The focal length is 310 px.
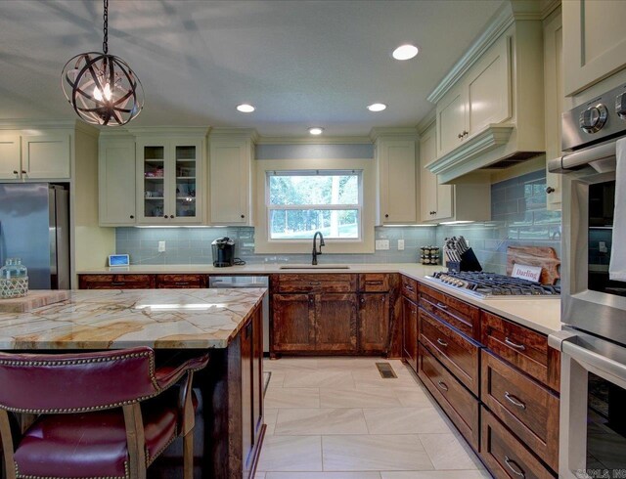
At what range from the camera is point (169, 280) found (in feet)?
10.3

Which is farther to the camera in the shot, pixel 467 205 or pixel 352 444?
pixel 467 205

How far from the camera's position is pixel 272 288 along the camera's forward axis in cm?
310

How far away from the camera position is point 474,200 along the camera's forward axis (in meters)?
2.57

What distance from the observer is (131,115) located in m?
1.53

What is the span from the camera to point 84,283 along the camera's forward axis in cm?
314

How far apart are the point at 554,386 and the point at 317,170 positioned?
3.04 m

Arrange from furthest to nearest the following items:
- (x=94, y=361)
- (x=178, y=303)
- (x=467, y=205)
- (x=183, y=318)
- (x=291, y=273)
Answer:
(x=291, y=273) → (x=467, y=205) → (x=178, y=303) → (x=183, y=318) → (x=94, y=361)

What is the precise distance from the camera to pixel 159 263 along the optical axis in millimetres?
3723

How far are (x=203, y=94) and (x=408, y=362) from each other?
297 centimetres

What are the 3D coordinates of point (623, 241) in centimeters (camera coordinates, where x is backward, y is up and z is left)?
(-80, -1, -80)

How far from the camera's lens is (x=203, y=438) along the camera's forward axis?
1.30 meters

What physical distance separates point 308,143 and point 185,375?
305 cm

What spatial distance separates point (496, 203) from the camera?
2.52 meters

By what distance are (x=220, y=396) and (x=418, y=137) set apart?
316 cm

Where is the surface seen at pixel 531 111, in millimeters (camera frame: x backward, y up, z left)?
(-1660, 682, -1168)

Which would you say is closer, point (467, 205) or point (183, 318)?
point (183, 318)

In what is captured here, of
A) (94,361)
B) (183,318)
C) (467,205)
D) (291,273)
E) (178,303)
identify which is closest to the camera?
(94,361)

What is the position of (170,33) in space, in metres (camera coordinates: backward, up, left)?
(-1.82, 1.21, 0.83)

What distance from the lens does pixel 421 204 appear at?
340 cm

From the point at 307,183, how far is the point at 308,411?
247 centimetres

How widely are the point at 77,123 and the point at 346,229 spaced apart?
3036 millimetres

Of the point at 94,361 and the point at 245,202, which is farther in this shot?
the point at 245,202
